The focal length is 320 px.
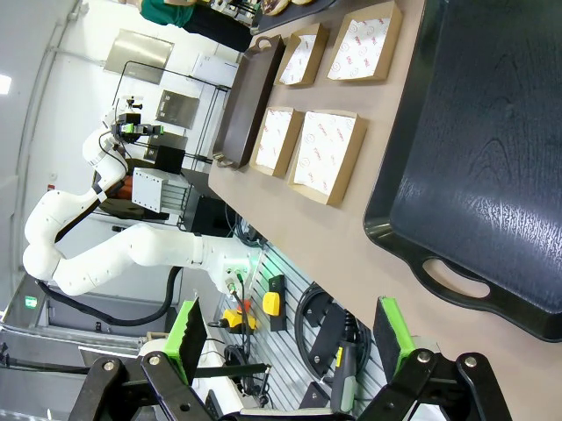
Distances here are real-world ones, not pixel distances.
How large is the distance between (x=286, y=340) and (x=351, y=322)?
0.885ft

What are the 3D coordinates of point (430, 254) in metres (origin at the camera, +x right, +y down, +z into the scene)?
(0.164, 0.039, 0.324)

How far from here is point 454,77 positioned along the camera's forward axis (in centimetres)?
32.2

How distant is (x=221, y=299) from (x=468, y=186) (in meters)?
0.91

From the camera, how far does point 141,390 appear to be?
0.290ft

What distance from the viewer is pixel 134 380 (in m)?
0.09

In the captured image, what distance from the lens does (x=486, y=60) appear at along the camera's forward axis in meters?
0.28

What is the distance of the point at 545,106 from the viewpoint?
8.73 inches

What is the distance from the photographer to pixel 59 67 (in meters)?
2.83

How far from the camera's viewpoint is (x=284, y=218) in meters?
0.62

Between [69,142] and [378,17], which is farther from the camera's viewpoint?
[69,142]

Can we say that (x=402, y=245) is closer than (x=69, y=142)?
Yes

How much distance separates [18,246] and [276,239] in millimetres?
4088

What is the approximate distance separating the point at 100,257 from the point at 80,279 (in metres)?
0.09

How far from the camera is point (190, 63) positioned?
3.65m

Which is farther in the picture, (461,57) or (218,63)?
(218,63)

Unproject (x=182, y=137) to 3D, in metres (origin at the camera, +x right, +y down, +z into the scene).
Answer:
(-1.321, -1.085, 4.000)

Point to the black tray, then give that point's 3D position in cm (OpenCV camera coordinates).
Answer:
(491, 157), at (21.7, -6.4, 27.7)
